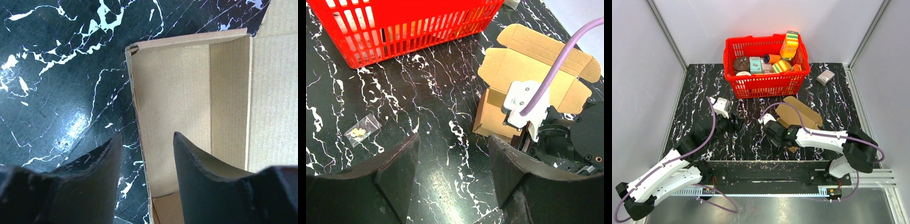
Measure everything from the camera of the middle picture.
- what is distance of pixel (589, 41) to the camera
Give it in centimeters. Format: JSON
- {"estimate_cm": 65}
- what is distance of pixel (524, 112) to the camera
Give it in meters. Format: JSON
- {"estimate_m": 0.21}
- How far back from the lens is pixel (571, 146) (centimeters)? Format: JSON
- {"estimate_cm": 23}
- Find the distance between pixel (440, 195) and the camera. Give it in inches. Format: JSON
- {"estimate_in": 14}
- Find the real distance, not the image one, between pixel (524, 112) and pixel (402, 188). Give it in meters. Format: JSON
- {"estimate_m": 0.16}
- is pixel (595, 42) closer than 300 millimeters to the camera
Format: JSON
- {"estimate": false}
